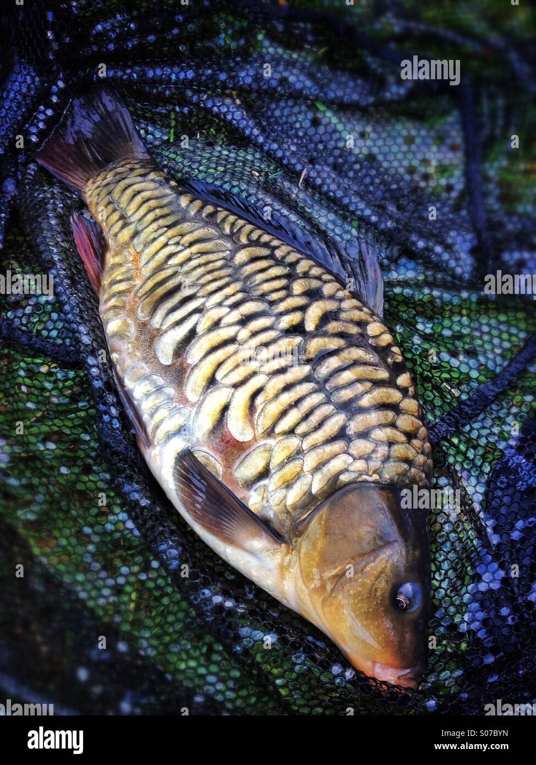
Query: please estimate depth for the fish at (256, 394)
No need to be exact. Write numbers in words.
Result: four hundred seventy-seven millimetres
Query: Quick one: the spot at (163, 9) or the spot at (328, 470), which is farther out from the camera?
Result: the spot at (163, 9)
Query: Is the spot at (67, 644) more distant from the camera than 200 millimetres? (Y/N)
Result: Y
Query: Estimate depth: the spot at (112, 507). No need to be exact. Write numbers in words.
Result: five hundred seven millimetres
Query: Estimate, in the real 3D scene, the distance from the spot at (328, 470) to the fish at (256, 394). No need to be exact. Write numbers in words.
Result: fifty-eight millimetres
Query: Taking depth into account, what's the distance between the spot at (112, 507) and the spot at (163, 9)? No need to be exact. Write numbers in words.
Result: three hundred twenty-six millimetres
